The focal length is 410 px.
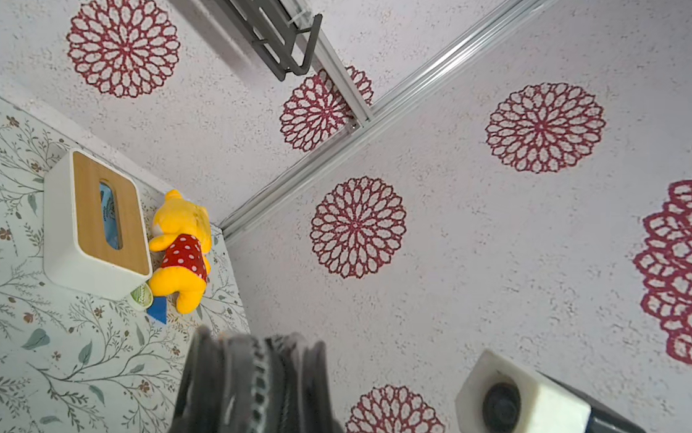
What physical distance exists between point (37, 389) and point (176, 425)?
0.421m

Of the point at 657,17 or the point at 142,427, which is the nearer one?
the point at 142,427

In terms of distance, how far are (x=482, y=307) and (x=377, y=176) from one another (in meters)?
0.310

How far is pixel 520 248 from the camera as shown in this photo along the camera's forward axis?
2.484ft

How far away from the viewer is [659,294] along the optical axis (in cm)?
67.3

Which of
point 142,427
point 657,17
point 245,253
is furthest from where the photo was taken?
point 245,253

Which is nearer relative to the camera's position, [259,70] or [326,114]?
[259,70]

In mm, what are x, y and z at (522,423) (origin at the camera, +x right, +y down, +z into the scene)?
(54, 62, 148)

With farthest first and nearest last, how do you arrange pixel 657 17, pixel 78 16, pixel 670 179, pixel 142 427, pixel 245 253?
pixel 245 253 > pixel 657 17 > pixel 670 179 > pixel 78 16 > pixel 142 427

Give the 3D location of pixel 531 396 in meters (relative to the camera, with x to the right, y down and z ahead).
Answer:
(0.057, 0.054, 0.149)

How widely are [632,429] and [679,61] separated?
2.592 feet

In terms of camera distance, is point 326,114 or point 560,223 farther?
point 326,114

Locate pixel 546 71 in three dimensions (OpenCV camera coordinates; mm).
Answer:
(351, -247, 833)

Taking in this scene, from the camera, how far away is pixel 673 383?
639 mm

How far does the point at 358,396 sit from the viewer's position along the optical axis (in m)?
0.774

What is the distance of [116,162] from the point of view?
0.706 meters

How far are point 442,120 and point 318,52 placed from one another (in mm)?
290

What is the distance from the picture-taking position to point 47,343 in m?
0.390

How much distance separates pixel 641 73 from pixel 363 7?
459 millimetres

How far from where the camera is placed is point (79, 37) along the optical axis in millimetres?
544

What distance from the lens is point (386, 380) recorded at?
2.519ft

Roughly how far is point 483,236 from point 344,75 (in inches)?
14.70

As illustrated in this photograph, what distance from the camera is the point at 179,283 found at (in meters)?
0.605
